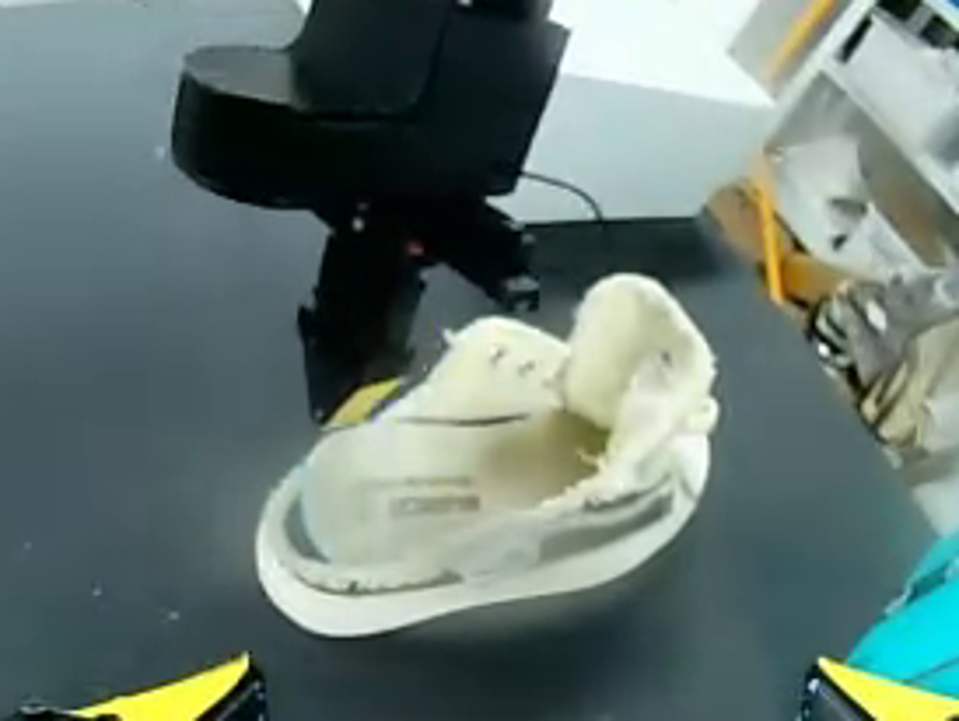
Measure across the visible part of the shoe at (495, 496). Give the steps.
Physical size: about 11.6 cm
Opposite edges: (448, 352), (527, 595)
Size in the image = sqrt((527 - 448)^2 + (595 - 352)^2) = 256 px
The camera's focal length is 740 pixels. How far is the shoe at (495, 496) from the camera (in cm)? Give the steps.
Distance = focal length * physical size / size in the image = 740 * 11.6 / 256 = 33.5 cm
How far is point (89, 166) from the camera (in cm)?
40.0
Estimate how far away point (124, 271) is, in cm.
37.2
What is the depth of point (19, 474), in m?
0.284
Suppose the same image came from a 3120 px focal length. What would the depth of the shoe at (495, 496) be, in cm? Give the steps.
Distance = focal length * physical size / size in the image = 3120 * 11.6 / 256 = 141.4 cm
